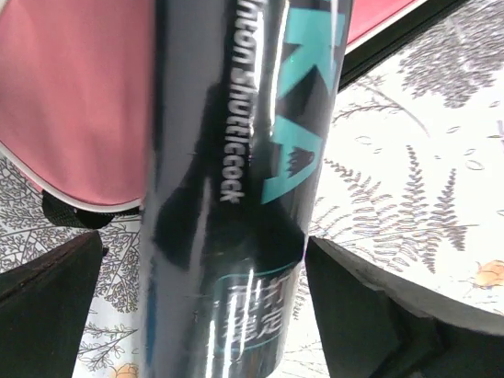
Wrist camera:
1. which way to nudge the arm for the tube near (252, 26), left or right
Right, judging by the image.
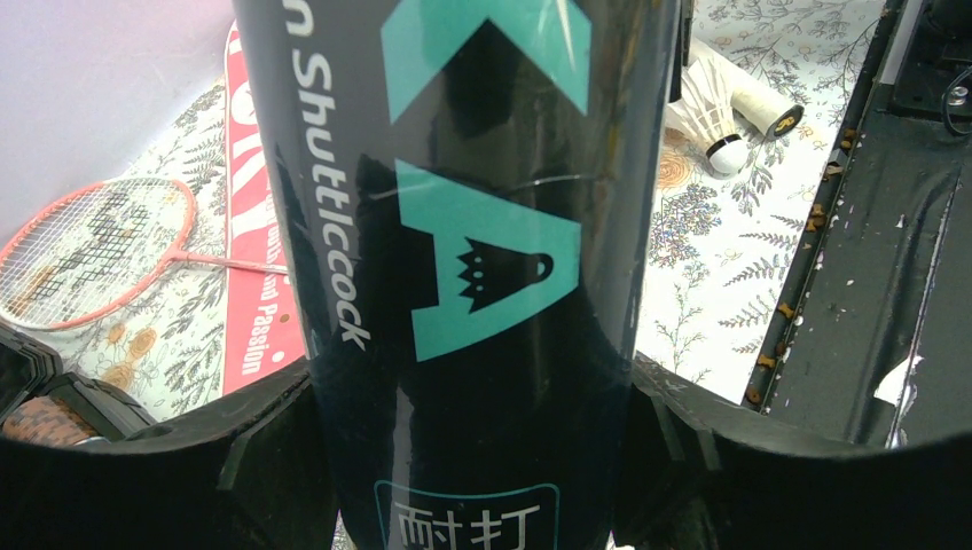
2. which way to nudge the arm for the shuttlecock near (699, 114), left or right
Right, judging by the image.
